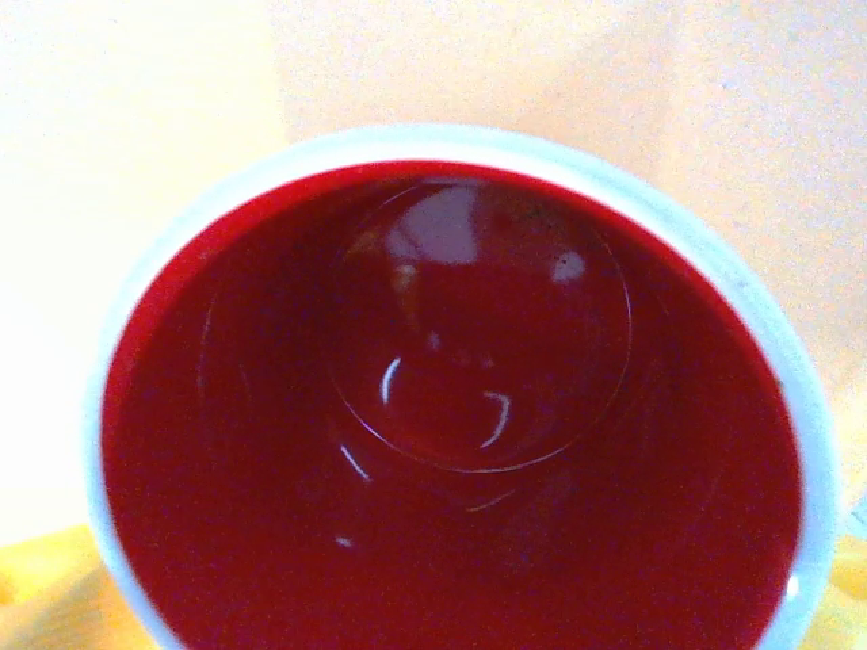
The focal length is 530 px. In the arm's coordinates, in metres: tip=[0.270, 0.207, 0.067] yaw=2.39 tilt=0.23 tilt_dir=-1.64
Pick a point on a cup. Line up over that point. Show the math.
Cup: at (461, 406)
Spot straight below the gripper: (458, 424)
Offset right in the picture ≈ 0.002 m
Offset up in the picture ≈ 0.004 m
Picture right, in the arm's axes = (cos(yaw), sin(yaw)) = (cos(2.39), sin(2.39)) = (-0.731, 0.683)
Picture up, in the arm's axes = (-sin(yaw), cos(yaw)) = (-0.683, -0.731)
Move = offset right · picture right + offset up · picture up = 0.002 · (-0.731, 0.683) + 0.004 · (-0.683, -0.731) = (-0.004, -0.002) m
Goal = tip + move = (0.270, 0.207) + (-0.004, -0.002) = (0.266, 0.205) m
Distance to move = √((-0.004)² + (-0.002)²) = 0.004 m
Lined up already (within 0.02 m)? 0.004 < 0.02, so yes
